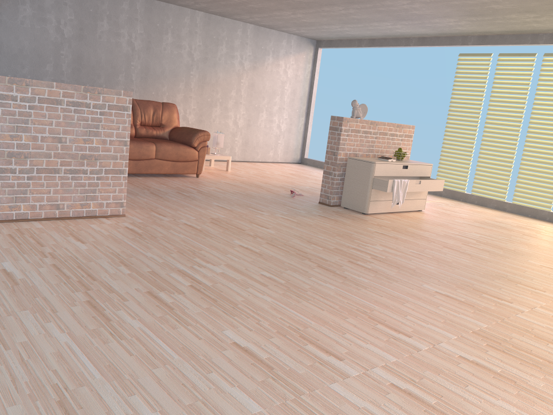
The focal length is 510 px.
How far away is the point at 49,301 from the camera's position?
2.50 meters

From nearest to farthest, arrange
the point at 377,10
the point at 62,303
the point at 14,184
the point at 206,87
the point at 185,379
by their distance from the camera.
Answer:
the point at 185,379 → the point at 62,303 → the point at 14,184 → the point at 377,10 → the point at 206,87

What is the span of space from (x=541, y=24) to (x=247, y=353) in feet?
20.2

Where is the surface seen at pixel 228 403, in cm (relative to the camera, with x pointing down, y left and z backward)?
(71, 17, -184)

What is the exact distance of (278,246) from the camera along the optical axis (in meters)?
4.01

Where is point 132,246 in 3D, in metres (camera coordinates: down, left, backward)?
(0.27, 1.01, -3.57)

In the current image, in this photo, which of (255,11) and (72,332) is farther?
(255,11)

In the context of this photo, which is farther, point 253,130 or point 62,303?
point 253,130

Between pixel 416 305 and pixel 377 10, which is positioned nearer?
pixel 416 305

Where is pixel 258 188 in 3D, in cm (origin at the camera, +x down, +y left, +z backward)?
(-26, 24, -677)

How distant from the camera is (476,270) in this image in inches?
158

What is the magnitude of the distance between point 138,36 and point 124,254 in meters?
5.46

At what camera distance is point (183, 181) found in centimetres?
655

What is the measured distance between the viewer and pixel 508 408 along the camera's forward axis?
203cm

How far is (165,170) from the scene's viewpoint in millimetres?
6665

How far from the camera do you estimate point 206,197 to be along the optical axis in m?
5.69

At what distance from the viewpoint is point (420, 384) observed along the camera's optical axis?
214 centimetres

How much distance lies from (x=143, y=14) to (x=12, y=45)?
1.97 metres

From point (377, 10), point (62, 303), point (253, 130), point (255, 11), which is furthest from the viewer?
point (253, 130)

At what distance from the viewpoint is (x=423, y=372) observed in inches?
88.5

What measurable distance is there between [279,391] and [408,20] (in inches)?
253

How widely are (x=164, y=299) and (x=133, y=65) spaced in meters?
6.04

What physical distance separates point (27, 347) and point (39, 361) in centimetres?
14
